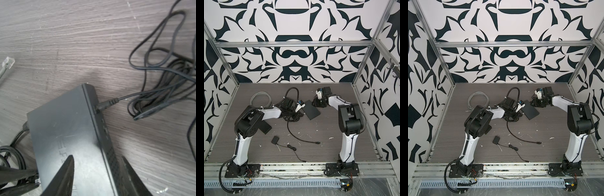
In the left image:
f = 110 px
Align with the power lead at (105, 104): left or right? right
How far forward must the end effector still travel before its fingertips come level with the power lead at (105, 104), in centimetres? 4.2 cm
